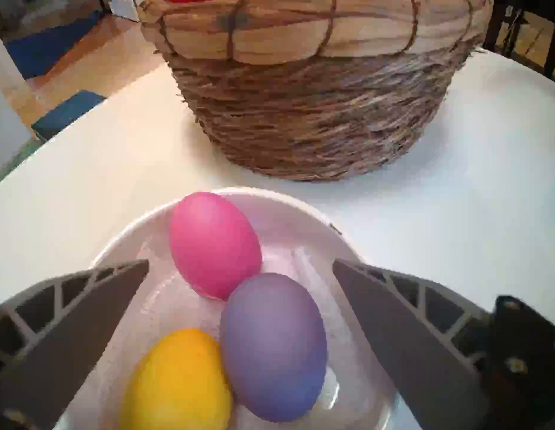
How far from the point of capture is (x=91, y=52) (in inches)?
90.82

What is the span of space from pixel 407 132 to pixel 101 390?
0.21m

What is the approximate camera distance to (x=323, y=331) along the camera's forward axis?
113mm

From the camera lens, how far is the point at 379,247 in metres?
0.19

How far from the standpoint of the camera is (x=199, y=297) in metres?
0.16

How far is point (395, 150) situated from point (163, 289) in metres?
0.17

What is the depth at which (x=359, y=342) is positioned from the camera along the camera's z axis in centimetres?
12.7

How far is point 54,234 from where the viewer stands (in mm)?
197

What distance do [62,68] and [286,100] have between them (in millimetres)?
3084

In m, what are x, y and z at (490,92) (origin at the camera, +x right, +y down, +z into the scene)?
(0.223, -0.121, 0.275)

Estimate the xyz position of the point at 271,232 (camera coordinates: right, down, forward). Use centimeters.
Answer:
(-0.2, 1.0, 15.8)

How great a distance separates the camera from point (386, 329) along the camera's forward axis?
0.09 m

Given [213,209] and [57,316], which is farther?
[213,209]

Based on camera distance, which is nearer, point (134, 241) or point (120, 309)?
point (120, 309)

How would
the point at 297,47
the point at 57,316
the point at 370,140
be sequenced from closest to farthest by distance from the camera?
1. the point at 57,316
2. the point at 297,47
3. the point at 370,140

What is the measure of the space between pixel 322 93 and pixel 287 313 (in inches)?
4.06

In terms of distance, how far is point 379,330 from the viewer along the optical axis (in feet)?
0.29
